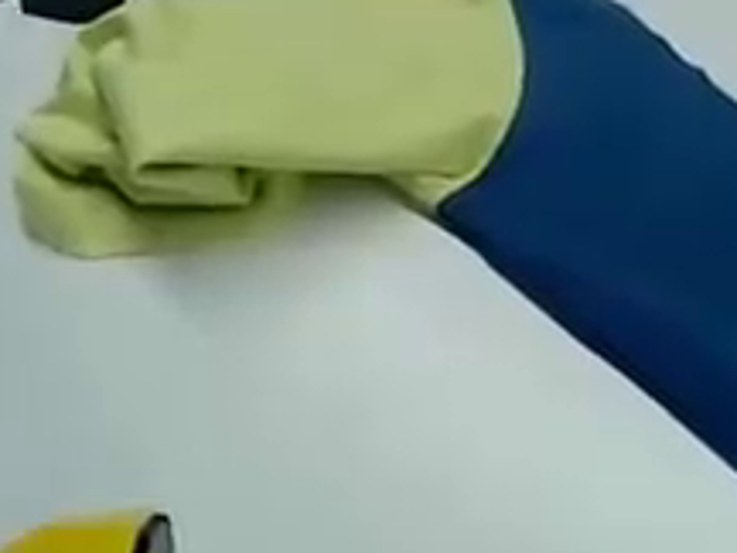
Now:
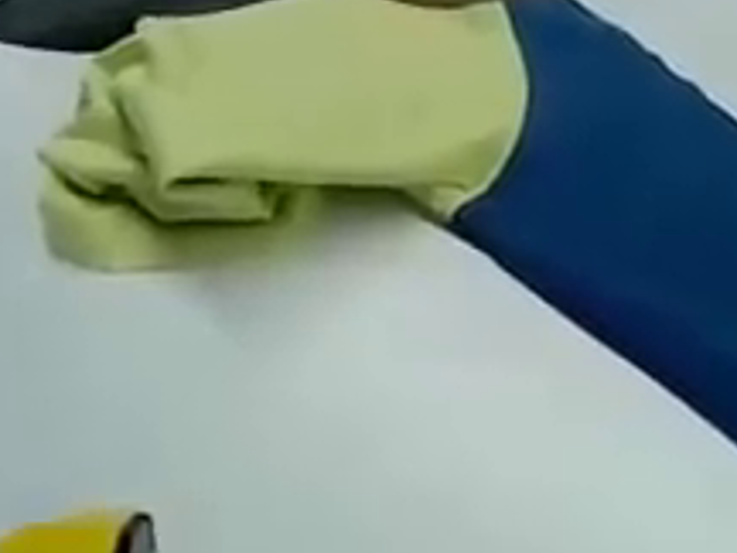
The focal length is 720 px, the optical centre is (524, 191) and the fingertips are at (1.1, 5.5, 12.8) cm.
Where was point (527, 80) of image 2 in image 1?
[523, 61]
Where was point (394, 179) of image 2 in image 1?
[377, 166]
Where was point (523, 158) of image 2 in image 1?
[515, 146]
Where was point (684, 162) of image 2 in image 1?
[685, 152]
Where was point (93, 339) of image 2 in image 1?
[71, 327]
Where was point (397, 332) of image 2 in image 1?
[381, 325]
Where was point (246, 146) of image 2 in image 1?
[225, 129]
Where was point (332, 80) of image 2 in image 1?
[320, 58]
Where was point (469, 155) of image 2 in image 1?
[457, 141]
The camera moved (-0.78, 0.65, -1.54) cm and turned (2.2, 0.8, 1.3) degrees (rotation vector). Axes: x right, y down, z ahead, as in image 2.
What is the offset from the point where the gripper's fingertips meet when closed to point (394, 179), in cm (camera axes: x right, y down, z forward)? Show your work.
Match in image 1: (377, 166)
Lens distortion: small
With the camera's turn undone = (377, 166) rotated by (-2.2, -0.8, -1.3) degrees = (366, 197)
Parallax in x = 366 − 394 = -28 px
Pixels from centre = 366 − 524 = -158 px
Depth = (focal length × move right − pixels from centre × move ahead) / parallax = (720 × (-0.78) − (-158) × (-1.54)) / (-28) = (-561.6 − 243.32) / (-28) = -804.92 / (-28) = 28.7 cm
Right of the camera = (x − centre x) × depth / focal length = (394 − 524) × 28.7 / 720 = -5.2 cm
Down from the camera = (y − centre y) × depth / focal length = (179 − 191) × 28.7 / 720 = -0.5 cm
Offset = (right, down, depth) − fingertips = (-5.2, -0.5, 28.7) − (1.1, 5.5, 12.8) = (-6.3, -6.0, 15.9) cm
Would closing now pinch that exact spot? no
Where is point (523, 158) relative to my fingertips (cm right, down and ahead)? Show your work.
Match in image 1: (515, 146)
Lens distortion: small
With the camera's turn undone = (515, 146) rotated by (-2.2, -0.8, -1.3) degrees = (504, 174)
Parallax in x = 504 − 523 = -19 px
Pixels from centre = 504 − 524 = -20 px
Depth = (focal length × move right − pixels from centre × move ahead) / parallax = (720 × (-0.78) − (-20) × (-1.54)) / (-19) = (-561.6 − 30.8) / (-19) = -592.4 / (-19) = 31.2 cm
Right of the camera = (x − centre x) × depth / focal length = (523 − 524) × 31.2 / 720 = 0.0 cm
Down from the camera = (y − centre y) × depth / focal length = (158 − 191) × 31.2 / 720 = -1.4 cm
Offset = (right, down, depth) − fingertips = (0.0, -1.4, 31.2) − (1.1, 5.5, 12.8) = (-1.1, -6.9, 18.4) cm
Would closing now pinch that exact spot? no
